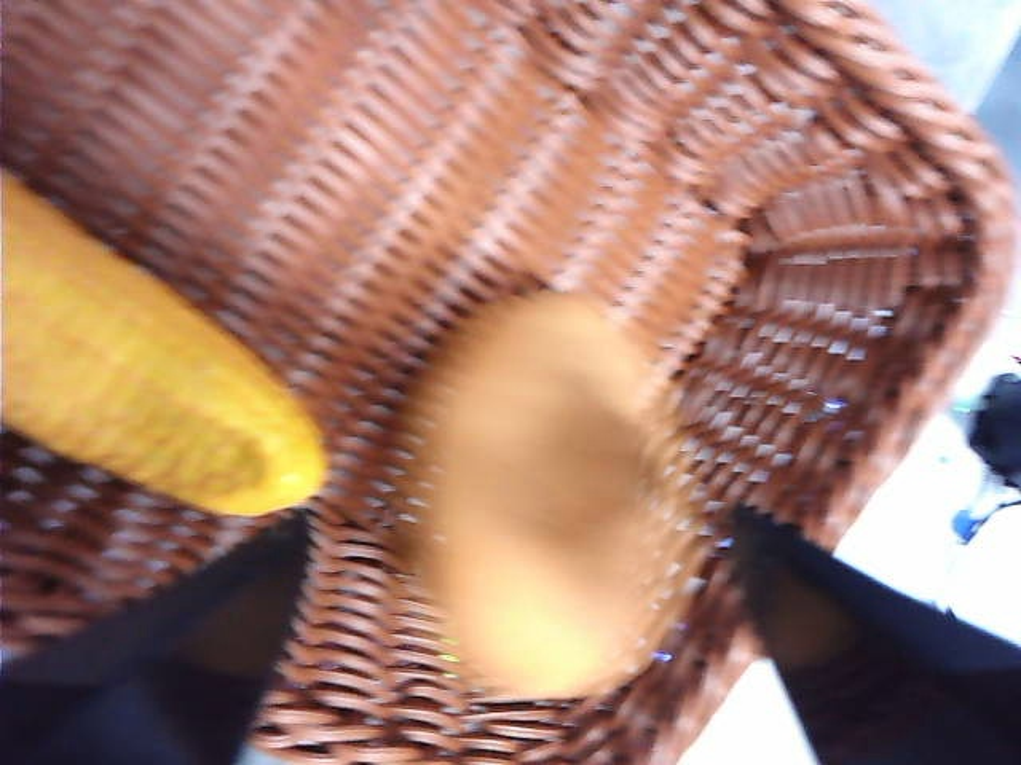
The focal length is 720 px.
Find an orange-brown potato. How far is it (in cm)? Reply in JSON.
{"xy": [551, 494], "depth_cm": 19.7}
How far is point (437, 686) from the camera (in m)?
0.208
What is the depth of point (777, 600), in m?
0.107
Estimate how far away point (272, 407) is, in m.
0.173
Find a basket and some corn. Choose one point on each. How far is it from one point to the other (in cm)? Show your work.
Basket: pixel (796, 239), depth ≈ 23.1 cm
Corn: pixel (144, 365), depth ≈ 15.9 cm
Difference across the image ≈ 17.5 cm
Depth difference = 23.1 - 15.9 = 7.2 cm
Straight-line distance = √(difference across the image² + depth difference²) = √(17.5² + 7.2²) = 18.9 cm
